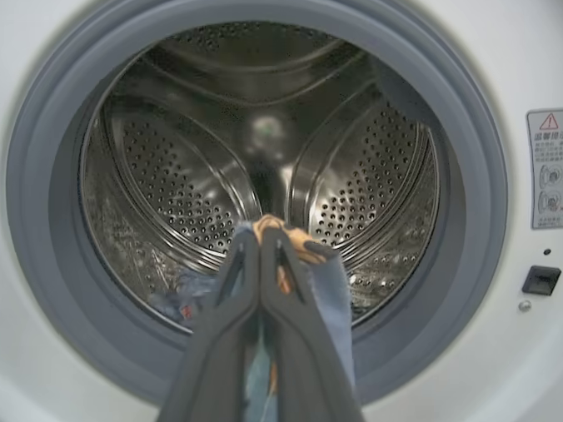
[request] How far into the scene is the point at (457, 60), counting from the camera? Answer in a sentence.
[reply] The camera is separated from the point at (457, 60) by 8 inches.
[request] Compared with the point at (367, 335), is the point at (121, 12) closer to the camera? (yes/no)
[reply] yes
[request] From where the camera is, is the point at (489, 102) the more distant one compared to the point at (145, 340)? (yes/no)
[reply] no
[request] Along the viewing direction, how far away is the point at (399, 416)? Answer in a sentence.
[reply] The point at (399, 416) is at a depth of 12 inches.
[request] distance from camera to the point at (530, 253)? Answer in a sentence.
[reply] The camera sees the point at (530, 253) at a depth of 10 inches.
